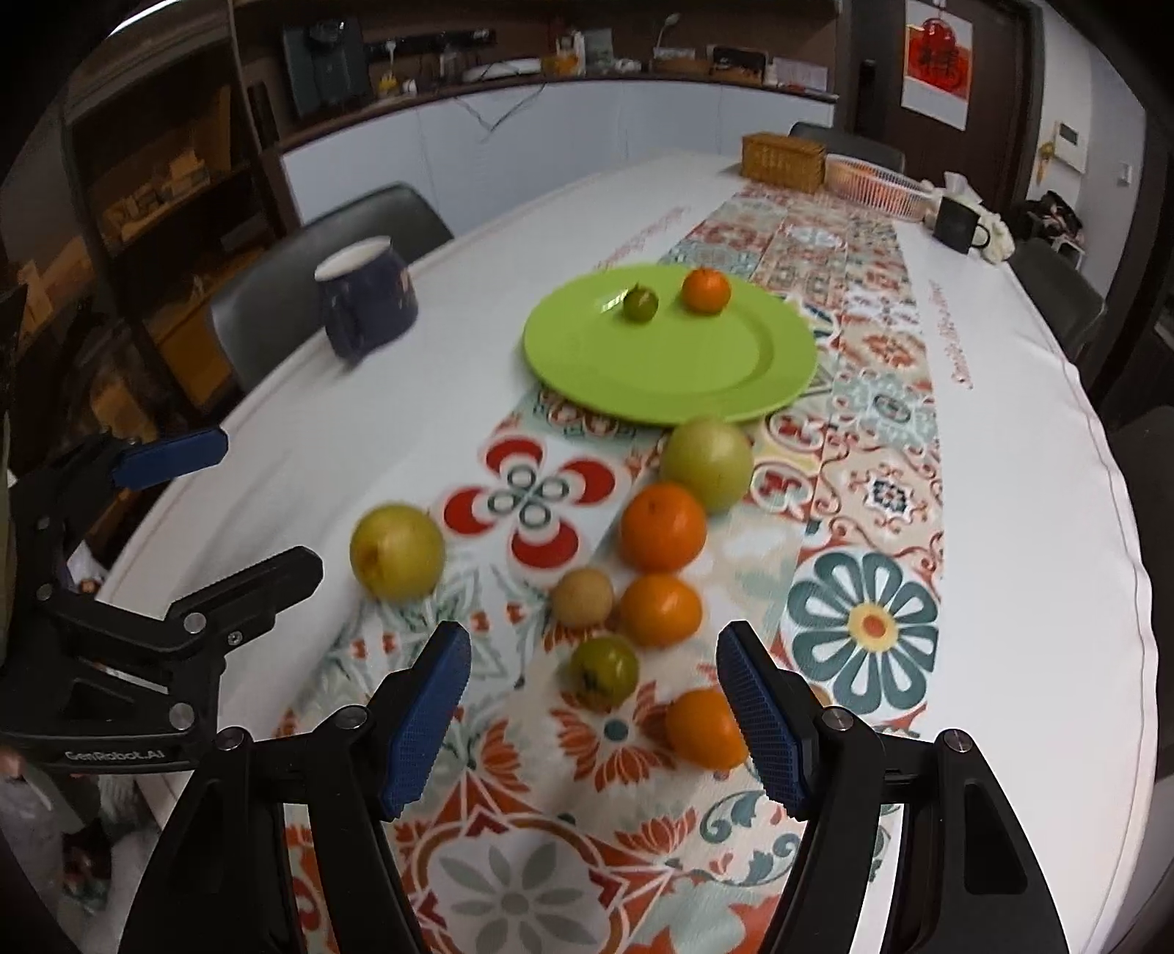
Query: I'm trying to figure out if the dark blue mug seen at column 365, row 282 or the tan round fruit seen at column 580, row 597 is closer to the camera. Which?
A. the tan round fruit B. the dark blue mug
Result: A.
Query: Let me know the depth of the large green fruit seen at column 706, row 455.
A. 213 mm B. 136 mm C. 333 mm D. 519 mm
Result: A.
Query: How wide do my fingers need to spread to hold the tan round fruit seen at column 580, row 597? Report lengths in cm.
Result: 2.9 cm
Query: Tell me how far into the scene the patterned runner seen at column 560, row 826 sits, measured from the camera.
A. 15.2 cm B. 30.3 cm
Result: A.
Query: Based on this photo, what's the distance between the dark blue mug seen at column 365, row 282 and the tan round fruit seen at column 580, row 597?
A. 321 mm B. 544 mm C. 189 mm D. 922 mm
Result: A.
